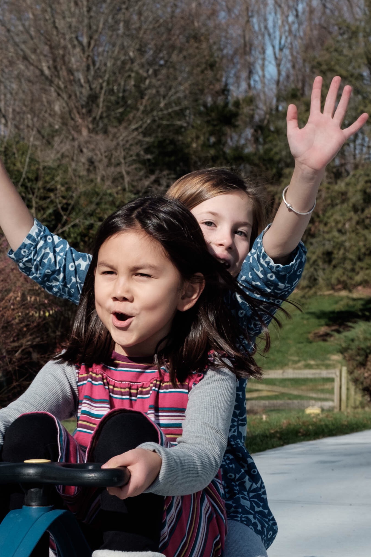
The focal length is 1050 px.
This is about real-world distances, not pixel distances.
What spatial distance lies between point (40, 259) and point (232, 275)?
54 cm

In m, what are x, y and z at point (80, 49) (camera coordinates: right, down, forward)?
(-2.16, -4.64, 21.92)

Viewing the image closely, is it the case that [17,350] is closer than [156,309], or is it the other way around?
[156,309]

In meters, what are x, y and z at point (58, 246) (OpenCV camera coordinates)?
(-0.35, -0.09, 2.87)

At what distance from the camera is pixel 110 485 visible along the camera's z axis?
1.88 m

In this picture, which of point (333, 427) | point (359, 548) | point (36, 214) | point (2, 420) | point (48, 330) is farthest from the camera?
point (36, 214)

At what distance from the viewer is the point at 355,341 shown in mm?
12800

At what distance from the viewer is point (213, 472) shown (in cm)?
218

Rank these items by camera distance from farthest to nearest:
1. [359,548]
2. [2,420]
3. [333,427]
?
[333,427], [359,548], [2,420]

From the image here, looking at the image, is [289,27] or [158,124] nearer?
[158,124]

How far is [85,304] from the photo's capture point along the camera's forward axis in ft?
8.45

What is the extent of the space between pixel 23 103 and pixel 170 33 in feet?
12.6

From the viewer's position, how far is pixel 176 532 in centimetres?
222

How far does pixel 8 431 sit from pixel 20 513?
199mm

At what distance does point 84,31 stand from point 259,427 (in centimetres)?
1460

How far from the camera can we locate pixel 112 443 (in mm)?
2067

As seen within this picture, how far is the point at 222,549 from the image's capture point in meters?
2.52

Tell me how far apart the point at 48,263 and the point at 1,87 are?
790 inches

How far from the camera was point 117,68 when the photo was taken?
22101 millimetres

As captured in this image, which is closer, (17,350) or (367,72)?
(17,350)

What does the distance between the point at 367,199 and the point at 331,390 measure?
7.22m

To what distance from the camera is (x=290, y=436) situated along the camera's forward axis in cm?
820

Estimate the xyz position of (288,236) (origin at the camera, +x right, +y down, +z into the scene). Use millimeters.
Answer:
(255, -103, 2639)
